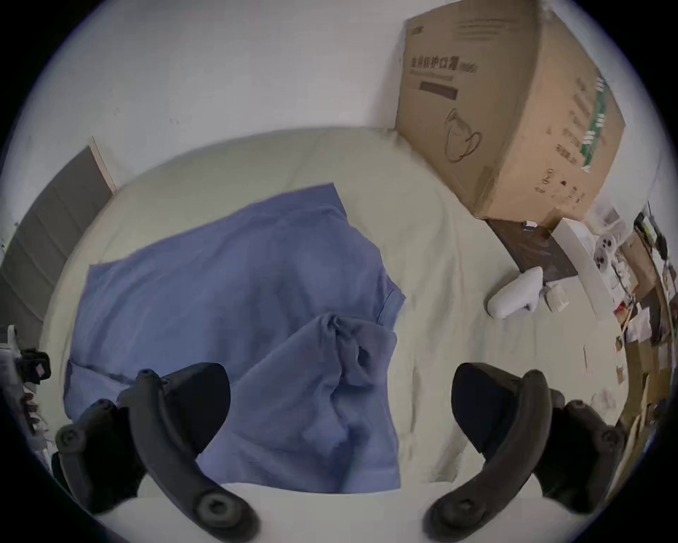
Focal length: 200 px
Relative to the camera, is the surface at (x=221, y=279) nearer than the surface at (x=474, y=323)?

no

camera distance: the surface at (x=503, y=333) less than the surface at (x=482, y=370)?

no

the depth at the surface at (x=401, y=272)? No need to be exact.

The camera sees the surface at (x=401, y=272) at a depth of 24 cm.

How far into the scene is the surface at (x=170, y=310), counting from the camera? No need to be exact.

The camera is separated from the surface at (x=170, y=310) by 20 cm.

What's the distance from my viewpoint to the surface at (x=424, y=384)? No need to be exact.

Measured from the camera, the surface at (x=424, y=384) is 16 cm away.

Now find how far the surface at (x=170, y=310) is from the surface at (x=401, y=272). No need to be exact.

The surface at (x=401, y=272) and the surface at (x=170, y=310) are 31 cm apart.

